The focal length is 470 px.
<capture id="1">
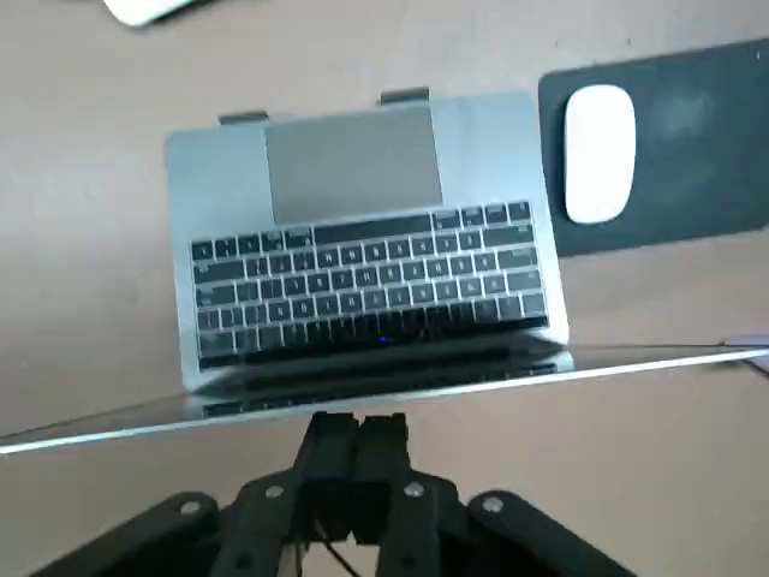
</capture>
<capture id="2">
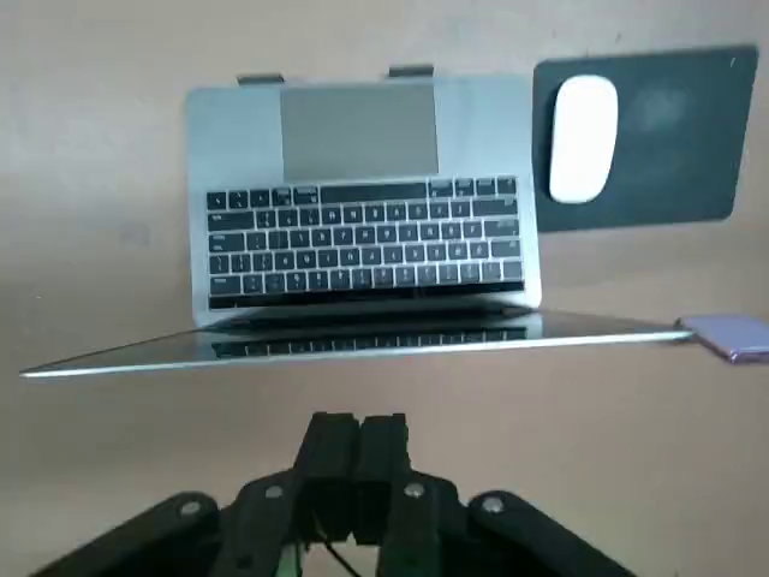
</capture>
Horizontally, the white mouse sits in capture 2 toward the right.
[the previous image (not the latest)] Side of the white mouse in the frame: right.
